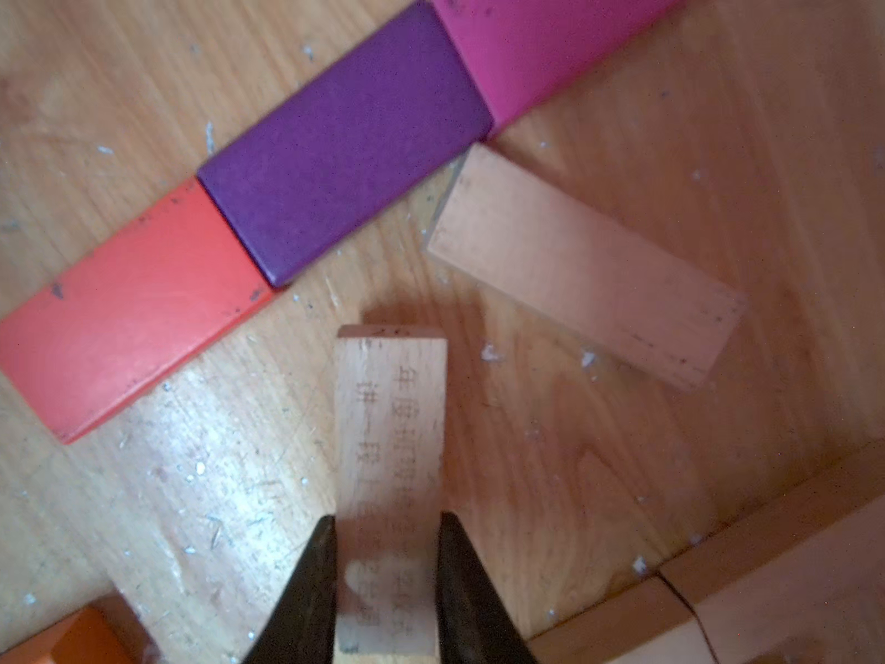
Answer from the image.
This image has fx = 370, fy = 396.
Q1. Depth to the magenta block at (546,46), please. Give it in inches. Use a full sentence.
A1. From the lens, the magenta block at (546,46) is about 3.1in away.

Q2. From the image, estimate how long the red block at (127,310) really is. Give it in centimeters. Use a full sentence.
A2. Measured end to end, the red block at (127,310) is approximately 6.1cm.

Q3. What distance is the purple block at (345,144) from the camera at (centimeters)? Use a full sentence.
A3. From where the picture was taken, the purple block at (345,144) is about 8.0cm away.

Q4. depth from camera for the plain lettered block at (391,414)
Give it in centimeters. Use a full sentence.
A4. Relative to the camera, the plain lettered block at (391,414) sits at a depth of 8.1cm.

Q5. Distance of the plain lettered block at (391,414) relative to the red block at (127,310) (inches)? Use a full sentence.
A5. The distance of the red block at (127,310) from the plain lettered block at (391,414) is about 2.5in.

